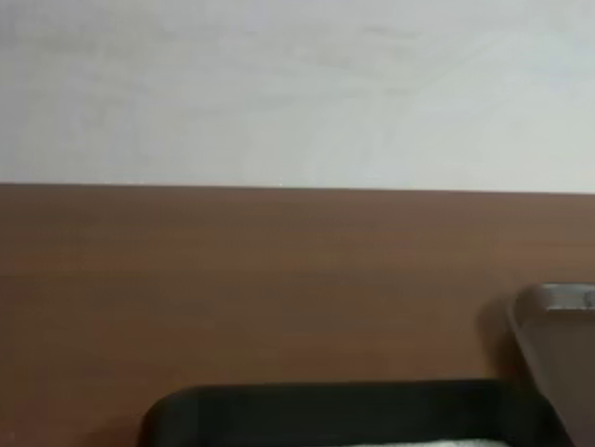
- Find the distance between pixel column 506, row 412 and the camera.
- 13.0 in
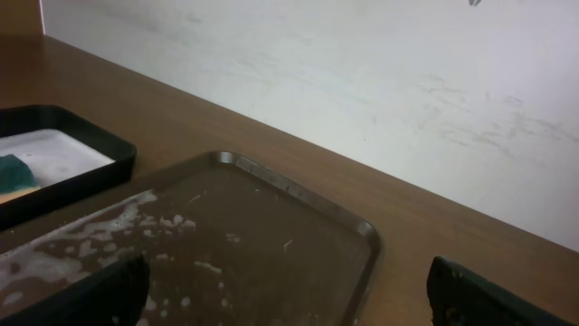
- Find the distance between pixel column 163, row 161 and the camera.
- 17.7 in
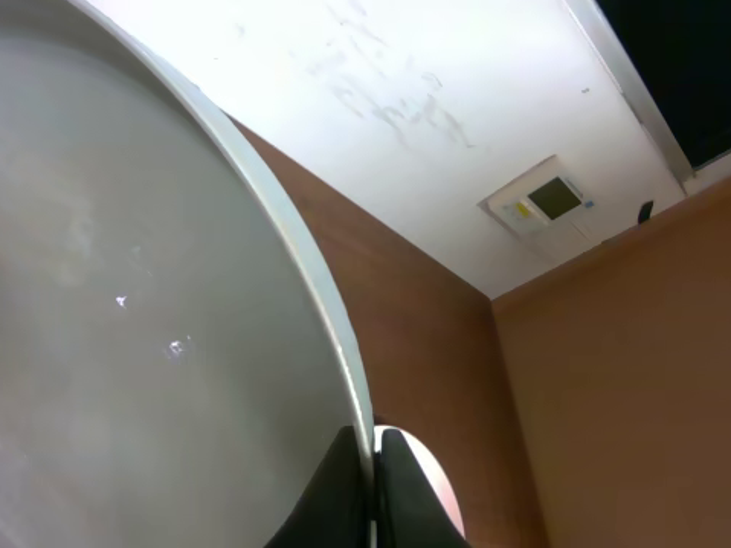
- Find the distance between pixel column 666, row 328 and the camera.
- 28.2 in
